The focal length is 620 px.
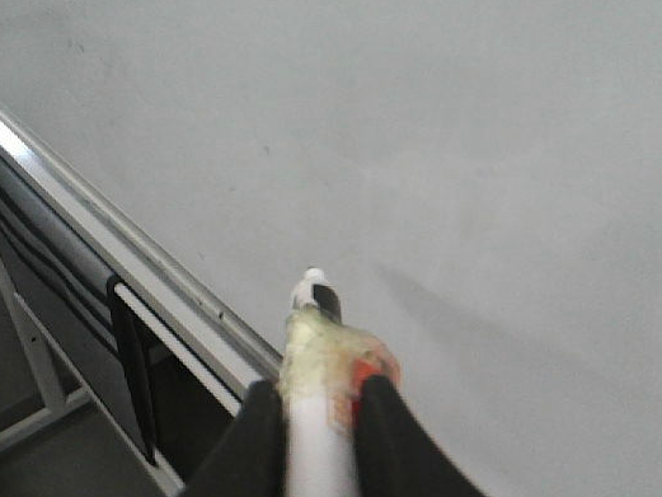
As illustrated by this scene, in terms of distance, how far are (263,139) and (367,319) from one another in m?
0.093

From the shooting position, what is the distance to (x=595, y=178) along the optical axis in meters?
0.170

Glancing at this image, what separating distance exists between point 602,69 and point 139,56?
252 millimetres

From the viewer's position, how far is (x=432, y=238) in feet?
0.739

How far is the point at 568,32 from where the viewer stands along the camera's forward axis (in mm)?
160

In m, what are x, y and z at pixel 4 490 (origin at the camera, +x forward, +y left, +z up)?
(1.220, 0.643, -0.475)

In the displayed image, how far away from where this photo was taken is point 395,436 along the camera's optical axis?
0.293 ft

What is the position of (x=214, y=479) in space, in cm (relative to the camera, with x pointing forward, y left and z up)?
(7.9, 1.5, -2.9)

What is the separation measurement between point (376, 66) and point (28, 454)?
1.332 metres

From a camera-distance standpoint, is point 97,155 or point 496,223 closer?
point 496,223

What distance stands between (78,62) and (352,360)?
34.8cm

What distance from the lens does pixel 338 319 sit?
15.4cm

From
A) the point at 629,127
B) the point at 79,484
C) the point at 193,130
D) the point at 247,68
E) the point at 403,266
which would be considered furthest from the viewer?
the point at 79,484

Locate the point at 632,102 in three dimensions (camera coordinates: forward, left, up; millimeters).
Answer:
(155, -74, 36)

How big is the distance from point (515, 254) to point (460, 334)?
0.157 ft

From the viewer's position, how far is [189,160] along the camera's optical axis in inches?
13.38

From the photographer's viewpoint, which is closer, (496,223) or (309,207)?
(496,223)

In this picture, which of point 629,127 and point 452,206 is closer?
point 629,127

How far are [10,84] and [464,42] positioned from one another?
476mm

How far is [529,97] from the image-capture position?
175mm

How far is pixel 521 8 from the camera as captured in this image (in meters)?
0.166

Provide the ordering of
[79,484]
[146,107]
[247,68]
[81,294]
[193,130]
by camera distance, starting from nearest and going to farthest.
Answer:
[247,68] → [193,130] → [146,107] → [81,294] → [79,484]

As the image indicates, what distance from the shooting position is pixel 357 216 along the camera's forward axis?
0.826 ft
